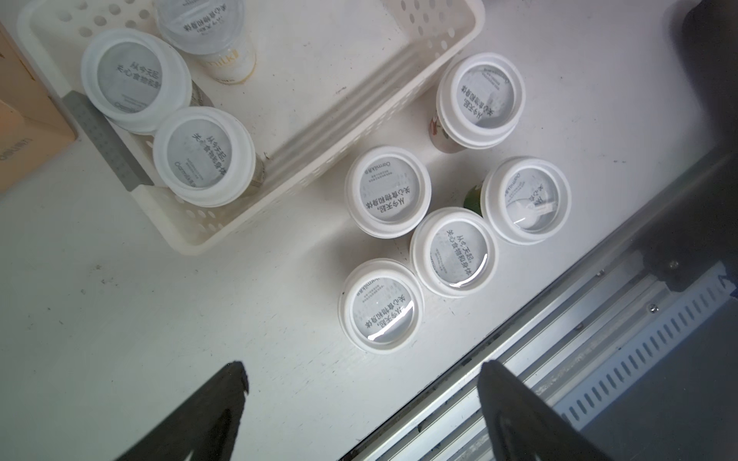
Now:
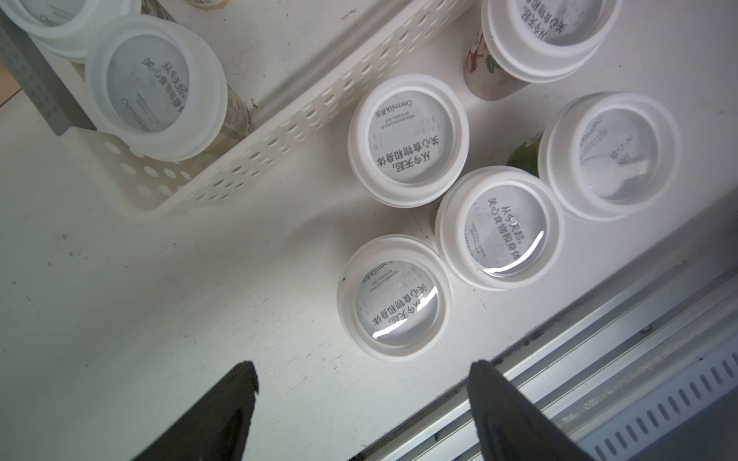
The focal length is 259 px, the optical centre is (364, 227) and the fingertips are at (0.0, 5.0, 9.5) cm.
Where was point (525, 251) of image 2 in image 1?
[475, 269]
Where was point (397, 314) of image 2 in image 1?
[384, 319]
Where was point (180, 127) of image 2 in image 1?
[223, 184]
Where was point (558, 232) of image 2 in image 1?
[494, 254]
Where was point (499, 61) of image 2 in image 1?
[449, 134]
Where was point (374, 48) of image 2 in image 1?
[364, 129]
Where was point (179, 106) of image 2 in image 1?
[220, 167]
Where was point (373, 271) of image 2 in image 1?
[364, 286]
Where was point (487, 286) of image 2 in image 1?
[448, 294]
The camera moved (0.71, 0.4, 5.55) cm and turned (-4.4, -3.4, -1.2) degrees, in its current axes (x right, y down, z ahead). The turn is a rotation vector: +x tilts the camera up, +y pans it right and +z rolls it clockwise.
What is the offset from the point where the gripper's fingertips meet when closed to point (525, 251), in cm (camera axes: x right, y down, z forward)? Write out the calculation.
Same point in image 1: (475, 269)
Lens distortion: small
With the camera's turn undone = (475, 269) rotated by (4.4, 3.4, 1.2) degrees = (492, 252)
Shift in x = 492 - 525 = -33 px
Pixels from centre = 492 - 364 = 128 px
Depth = (focal length × move right - pixels from centre × move ahead) / shift = (259 × 0.71 - 128 × 5.55) / (-33) = (183.89 - 710.4) / (-33) = -526.51 / (-33) = 16.0 cm
Right of the camera = (x - centre x) × depth / focal length = (525 - 364) × 16.0 / 259 = 9.9 cm
Down from the camera = (y - centre y) × depth / focal length = (251 - 227) × 16.0 / 259 = 1.5 cm
Offset = (right, down, depth) - fingertips = (9.9, 1.5, 16.0) - (0.0, 5.0, 9.5) = (9.9, -3.5, 6.5) cm
Between the fingers? no
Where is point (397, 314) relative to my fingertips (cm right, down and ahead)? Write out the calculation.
Same point in image 1: (384, 319)
Lens distortion: small, but non-square pixels can throw off triangulation
Depth ≈ 16.2 cm
Right of the camera ≈ 2.1 cm
Down from the camera ≈ 5.1 cm
Offset = (right, down, depth) - fingertips = (2.1, 5.1, 16.2) - (0.0, 5.0, 9.5) = (2.1, 0.1, 6.7) cm
Between the fingers? no
